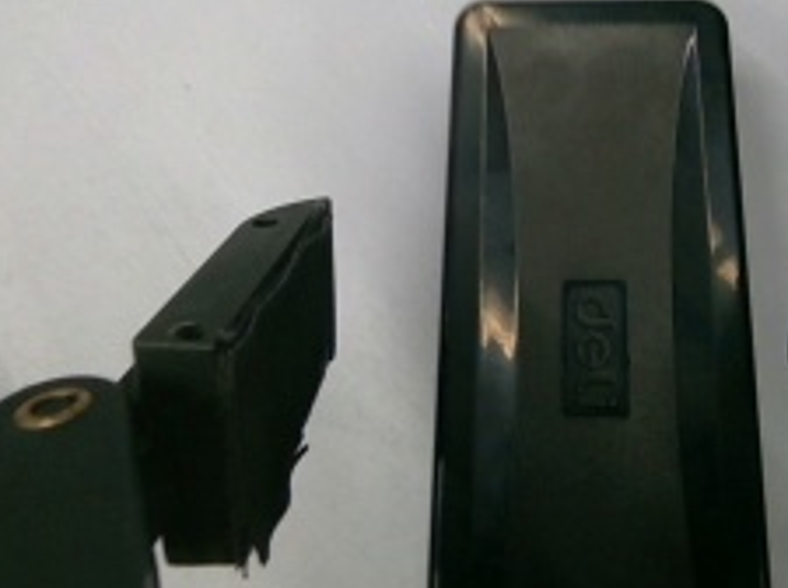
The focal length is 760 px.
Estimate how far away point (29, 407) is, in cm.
6.4
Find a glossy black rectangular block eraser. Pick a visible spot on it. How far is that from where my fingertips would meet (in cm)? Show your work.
Where the fingertips would meet: pixel (549, 240), depth: about 11.2 cm
Glossy black rectangular block eraser: pixel (597, 446), depth: about 11.3 cm
Ahead = object depth - fingertip depth = 11.3 - 11.2 = 0.1 cm
Right of the fingertips: about 0.7 cm
Down from the fingertips: about 3.1 cm
Distance = sqrt(ahead^2 + right^2 + down^2) = sqrt(0.1^2 + 0.7^2 + 3.1^2) = 3.2 cm
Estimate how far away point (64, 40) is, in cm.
17.6
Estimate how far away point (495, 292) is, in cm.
12.1
